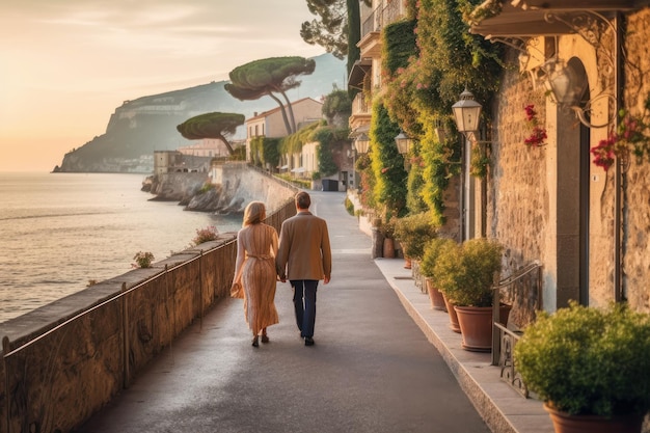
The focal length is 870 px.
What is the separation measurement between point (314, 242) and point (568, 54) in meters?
3.51

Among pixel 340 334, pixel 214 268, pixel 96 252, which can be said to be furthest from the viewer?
pixel 96 252

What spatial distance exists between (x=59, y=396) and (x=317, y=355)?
11.8 feet

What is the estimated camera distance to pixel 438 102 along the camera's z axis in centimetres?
1407

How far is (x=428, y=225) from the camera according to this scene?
1469 cm

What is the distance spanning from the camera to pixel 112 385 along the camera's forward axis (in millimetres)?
7176

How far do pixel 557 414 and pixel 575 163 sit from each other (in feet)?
12.8

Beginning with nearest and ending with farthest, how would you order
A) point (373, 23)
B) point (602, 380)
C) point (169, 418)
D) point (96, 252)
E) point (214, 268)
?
point (602, 380) < point (169, 418) < point (214, 268) < point (373, 23) < point (96, 252)

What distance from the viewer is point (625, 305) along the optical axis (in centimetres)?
575

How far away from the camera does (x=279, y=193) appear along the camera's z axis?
7088 cm

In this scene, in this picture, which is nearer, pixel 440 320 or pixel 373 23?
pixel 440 320

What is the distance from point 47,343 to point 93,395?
1092 millimetres

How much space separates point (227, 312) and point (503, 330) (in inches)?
241

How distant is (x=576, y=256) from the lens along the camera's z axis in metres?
8.09

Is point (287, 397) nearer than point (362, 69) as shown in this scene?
Yes

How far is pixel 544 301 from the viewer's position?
8570 millimetres

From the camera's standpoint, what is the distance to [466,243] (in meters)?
9.12

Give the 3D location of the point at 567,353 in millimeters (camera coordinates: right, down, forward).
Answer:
(1286, 727, 4590)

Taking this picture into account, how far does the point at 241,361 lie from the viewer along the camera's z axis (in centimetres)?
867

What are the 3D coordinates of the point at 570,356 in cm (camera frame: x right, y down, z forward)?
(130, 74, 457)

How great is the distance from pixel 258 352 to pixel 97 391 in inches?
106

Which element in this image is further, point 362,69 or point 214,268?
point 362,69

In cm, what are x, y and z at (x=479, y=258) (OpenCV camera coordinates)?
(150, 40, 841)
